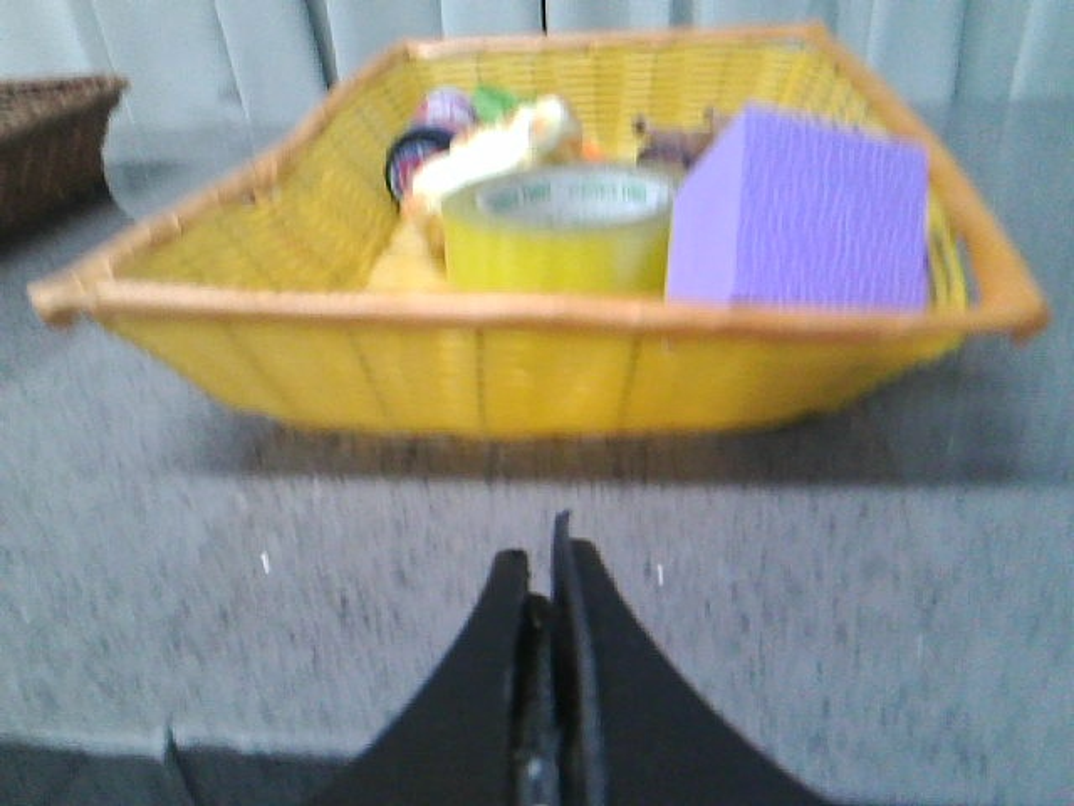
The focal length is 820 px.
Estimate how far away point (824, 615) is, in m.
0.21
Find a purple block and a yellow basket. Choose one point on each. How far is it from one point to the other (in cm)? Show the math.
Purple block: at (799, 210), depth ≈ 24.6 cm
Yellow basket: at (299, 225), depth ≈ 39.2 cm
Offset across the image ≈ 19.0 cm
Depth offset = 39.2 - 24.6 = 14.6 cm
Straight-line distance = √(offset across the image² + depth offset²) = √(19.0² + 14.6²) = 24.0 cm
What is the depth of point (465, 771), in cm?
6.5
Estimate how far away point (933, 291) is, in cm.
26.2
